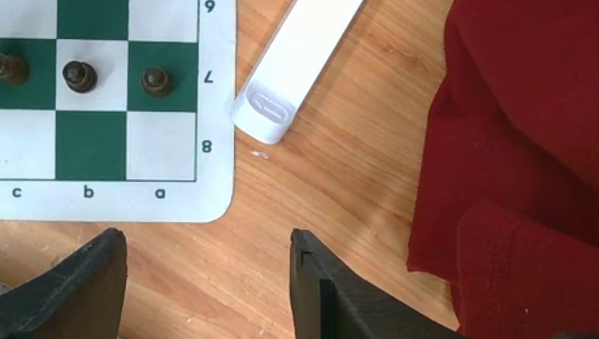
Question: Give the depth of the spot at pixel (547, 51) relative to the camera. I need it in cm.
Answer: 25.5 centimeters

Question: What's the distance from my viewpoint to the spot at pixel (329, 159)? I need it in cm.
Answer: 31.1 centimeters

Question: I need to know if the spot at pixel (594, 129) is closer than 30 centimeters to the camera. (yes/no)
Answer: yes

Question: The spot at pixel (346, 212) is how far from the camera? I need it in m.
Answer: 0.314 meters

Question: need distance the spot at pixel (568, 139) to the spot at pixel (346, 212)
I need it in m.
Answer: 0.126 meters

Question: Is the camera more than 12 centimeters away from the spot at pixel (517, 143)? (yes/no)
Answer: yes

